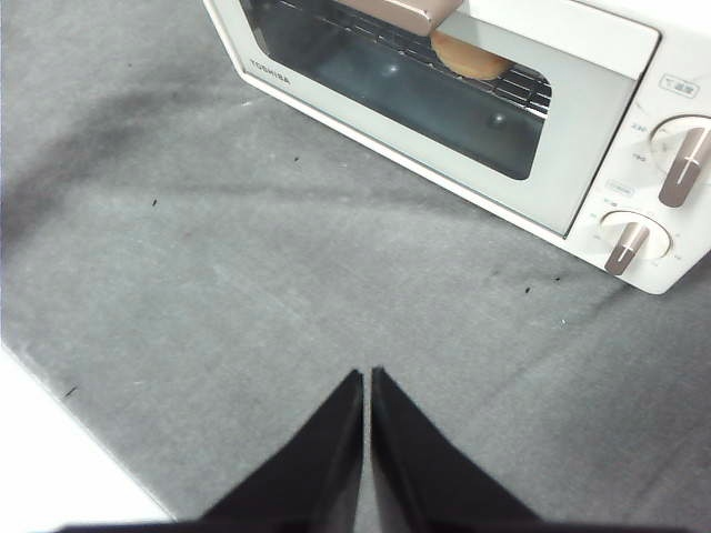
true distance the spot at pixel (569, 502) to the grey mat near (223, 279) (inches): 10.9
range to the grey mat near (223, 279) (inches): 15.2
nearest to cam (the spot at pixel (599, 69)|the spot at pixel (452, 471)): spot at pixel (452, 471)
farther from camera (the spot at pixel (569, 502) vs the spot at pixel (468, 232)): spot at pixel (468, 232)
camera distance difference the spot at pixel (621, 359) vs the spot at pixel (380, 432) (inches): 8.9
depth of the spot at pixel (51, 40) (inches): 21.0
